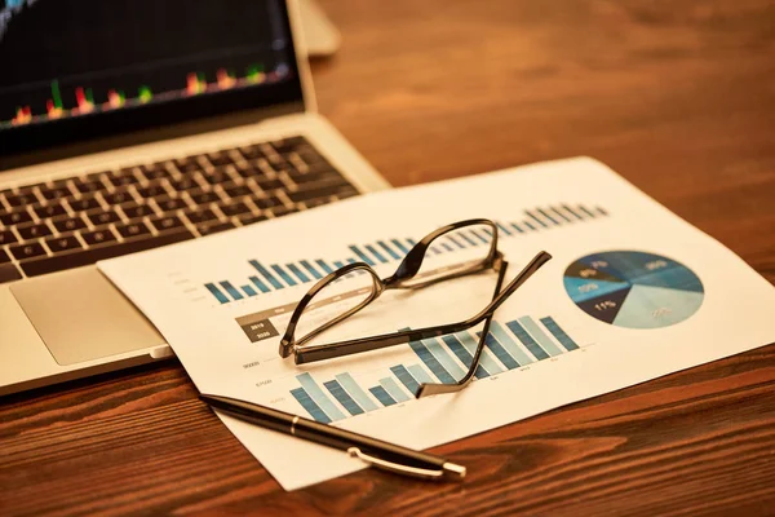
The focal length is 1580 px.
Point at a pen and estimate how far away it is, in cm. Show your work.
Position in the image: (341, 441)
Edges: (199, 397), (463, 477)
Size in pixels = sqrt((463 - 199)^2 + (477 - 397)^2) = 276 px
Real size: about 12.5 cm
Depth = focal length * real size / size in pixels = 1580 * 12.5 / 276 = 71.6 cm
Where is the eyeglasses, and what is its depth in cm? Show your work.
Position in the image: (407, 281)
Edges: (280, 343), (544, 252)
Size in pixels = sqrt((544 - 280)^2 + (343 - 252)^2) = 279 px
Real size: about 14.4 cm
Depth = focal length * real size / size in pixels = 1580 * 14.4 / 279 = 81.5 cm
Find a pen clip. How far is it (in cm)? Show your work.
Position in the image: (395, 465)
Edges: (348, 453), (441, 477)
Size in pixels = sqrt((441 - 348)^2 + (477 - 453)^2) = 96 px
Real size: about 4.3 cm
Depth = focal length * real size / size in pixels = 1580 * 4.3 / 96 = 70.8 cm
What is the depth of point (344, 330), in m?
0.792
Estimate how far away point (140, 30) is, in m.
0.965
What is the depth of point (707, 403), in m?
0.759
